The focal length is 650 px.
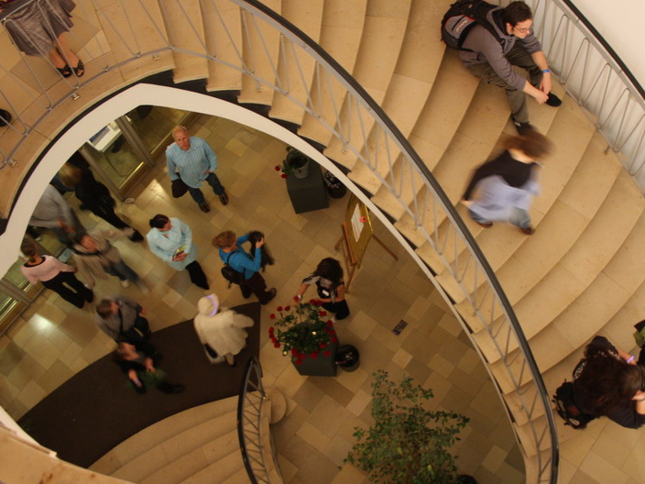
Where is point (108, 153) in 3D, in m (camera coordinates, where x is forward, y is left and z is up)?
(8.84, 2.79, 1.16)

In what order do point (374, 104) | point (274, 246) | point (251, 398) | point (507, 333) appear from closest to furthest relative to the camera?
point (374, 104)
point (507, 333)
point (251, 398)
point (274, 246)

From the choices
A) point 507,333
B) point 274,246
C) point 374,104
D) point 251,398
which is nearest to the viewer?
point 374,104

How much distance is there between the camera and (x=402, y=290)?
26.4 ft

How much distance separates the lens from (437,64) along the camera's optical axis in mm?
6205

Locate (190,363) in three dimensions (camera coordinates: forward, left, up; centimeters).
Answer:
(807, 160, -147)

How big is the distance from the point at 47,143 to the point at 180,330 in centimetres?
336

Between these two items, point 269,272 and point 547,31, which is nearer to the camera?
point 547,31

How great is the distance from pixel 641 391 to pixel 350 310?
375 centimetres

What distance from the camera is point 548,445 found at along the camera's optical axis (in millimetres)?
5607

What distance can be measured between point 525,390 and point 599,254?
1502 millimetres

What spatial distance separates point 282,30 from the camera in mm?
4800

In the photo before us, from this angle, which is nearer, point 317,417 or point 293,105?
point 293,105

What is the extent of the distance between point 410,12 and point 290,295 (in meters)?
3.66

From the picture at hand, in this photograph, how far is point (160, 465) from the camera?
7.47m

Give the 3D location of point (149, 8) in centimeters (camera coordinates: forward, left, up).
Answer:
(591, 151, 206)

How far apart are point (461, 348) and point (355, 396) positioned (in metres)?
1.37

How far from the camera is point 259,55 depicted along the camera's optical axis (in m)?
6.00

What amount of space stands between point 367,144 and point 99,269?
11.8 feet

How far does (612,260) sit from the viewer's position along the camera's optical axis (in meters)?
6.20

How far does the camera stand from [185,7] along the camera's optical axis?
5.92 m

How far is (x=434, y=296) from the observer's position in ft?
26.2

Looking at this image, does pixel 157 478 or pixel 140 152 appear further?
pixel 140 152
